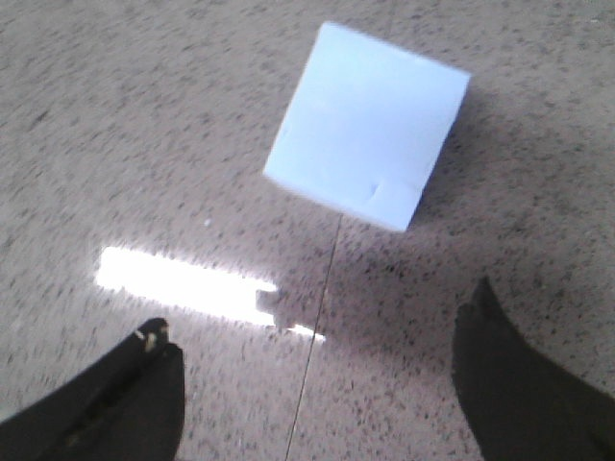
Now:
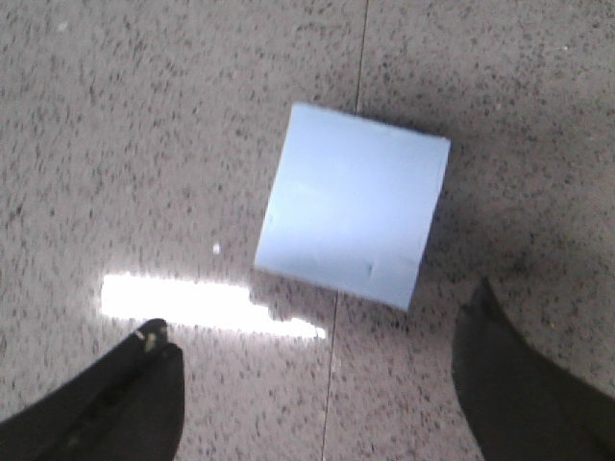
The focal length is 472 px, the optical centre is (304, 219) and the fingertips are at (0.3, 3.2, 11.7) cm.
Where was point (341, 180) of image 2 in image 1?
[359, 99]
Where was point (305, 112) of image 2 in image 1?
[333, 31]
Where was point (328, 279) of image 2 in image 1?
[330, 193]
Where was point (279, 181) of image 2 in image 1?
[298, 95]
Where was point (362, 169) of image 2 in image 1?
[381, 91]
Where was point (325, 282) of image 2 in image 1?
[326, 198]
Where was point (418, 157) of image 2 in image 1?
[437, 85]
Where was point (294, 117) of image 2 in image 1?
[322, 35]
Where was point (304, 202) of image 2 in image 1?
[319, 117]
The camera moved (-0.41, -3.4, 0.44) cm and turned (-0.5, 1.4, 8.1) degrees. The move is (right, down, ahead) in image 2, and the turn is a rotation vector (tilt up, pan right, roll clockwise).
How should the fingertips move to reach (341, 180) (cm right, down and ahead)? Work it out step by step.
Match in image 1: (359, 99)
Lens distortion: small
Without the rotation = (359, 99) rotated by (0.5, -1.4, -8.1) degrees = (330, 89)
Disparity in y = 89 - 180 = -91 px
Pixels from centre = 89 - 219 = -130 px
Depth = (focal length · move down - pixels from centre · move ahead) / disparity = (472 · (-3.4) - (-130) · 0.44) / (-91) = (-1604.8 - (-57.2)) / (-91) = -1547.6 / (-91) = 17.0 cm
Right of the camera = (x - centre x) · depth / focal length = (341 - 304) · 17.0 / 472 = 1.3 cm
Down from the camera = (y - centre y) · depth / focal length = (180 - 219) · 17.0 / 472 = -1.4 cm
From the fingertips = (right, down, depth) - fingertips = (1.3, -1.4, 17.0) - (0.3, 3.2, 11.7) = (1.0, -4.6, 5.3) cm
Between the fingers? no
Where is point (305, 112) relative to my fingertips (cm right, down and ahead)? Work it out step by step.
Match in image 1: (333, 31)
Lens distortion: small
Without the rotation = (333, 31) rotated by (0.5, -1.4, -8.1) degrees = (294, 25)
Disparity in y = 25 - 112 = -87 px
Pixels from centre = 25 - 219 = -194 px
Depth = (focal length · move down - pixels from centre · move ahead) / disparity = (472 · (-3.4) - (-194) · 0.44) / (-87) = (-1604.8 - (-85.36)) / (-87) = -1519.44 / (-87) = 17.5 cm
Right of the camera = (x - centre x) · depth / focal length = (305 - 304) · 17.5 / 472 = 0.0 cm
Down from the camera = (y - centre y) · depth / focal length = (112 - 219) · 17.5 / 472 = -4.0 cm
From the fingertips = (right, down, depth) - fingertips = (0.0, -4.0, 17.5) - (0.3, 3.2, 11.7) = (-0.3, -7.2, 5.8) cm
Between the fingers? no
